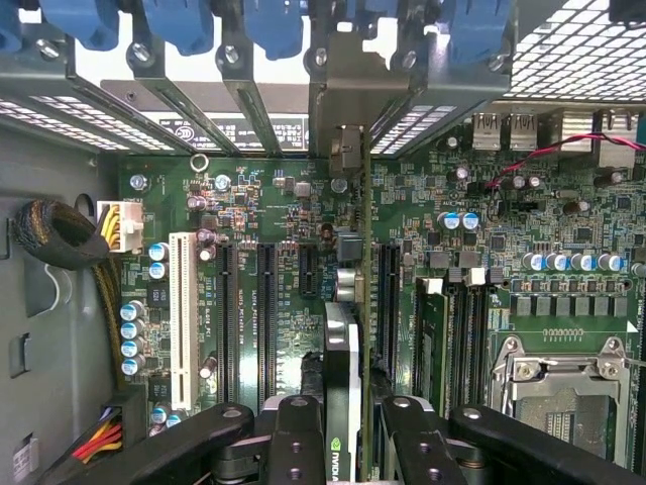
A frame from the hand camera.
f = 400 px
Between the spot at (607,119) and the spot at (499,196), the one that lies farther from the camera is the spot at (499,196).
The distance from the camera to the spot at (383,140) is 6.2 inches.
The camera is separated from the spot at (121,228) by 6.9 inches.
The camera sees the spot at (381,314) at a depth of 8.1 inches.
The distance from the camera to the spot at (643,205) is 8.2 inches.
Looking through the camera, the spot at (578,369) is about 8.2 inches away.
